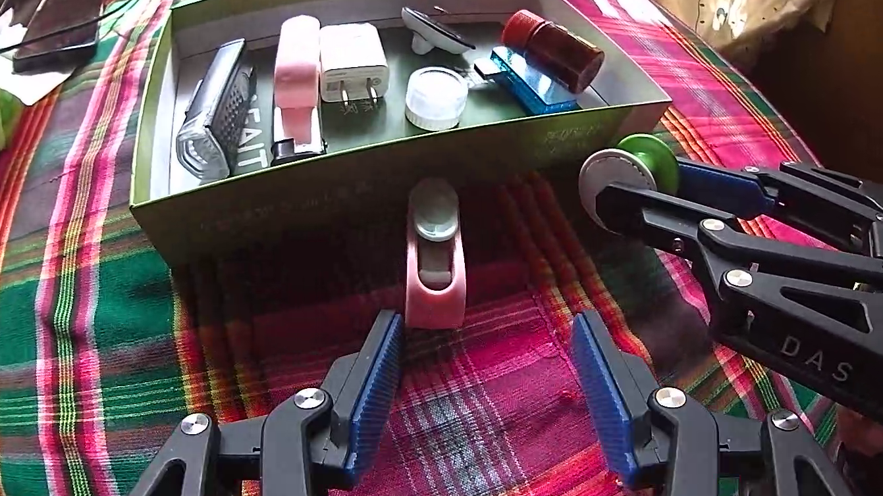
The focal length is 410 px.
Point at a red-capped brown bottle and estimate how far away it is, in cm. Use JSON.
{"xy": [552, 45], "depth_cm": 21.4}
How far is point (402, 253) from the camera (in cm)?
14.5
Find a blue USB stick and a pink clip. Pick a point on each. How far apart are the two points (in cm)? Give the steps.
Blue USB stick: at (533, 81), depth ≈ 20.3 cm
Pink clip: at (434, 259), depth ≈ 12.6 cm
Difference in the image plane ≈ 9.3 cm
Depth difference = 20.3 - 12.6 = 7.7 cm
Total distance = √(difference in the image plane² + depth difference²) = √(9.3² + 7.7²) = 12.1 cm
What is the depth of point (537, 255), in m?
0.16
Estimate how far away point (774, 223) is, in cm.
21.9
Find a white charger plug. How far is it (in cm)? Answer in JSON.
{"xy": [354, 61], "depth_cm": 17.1}
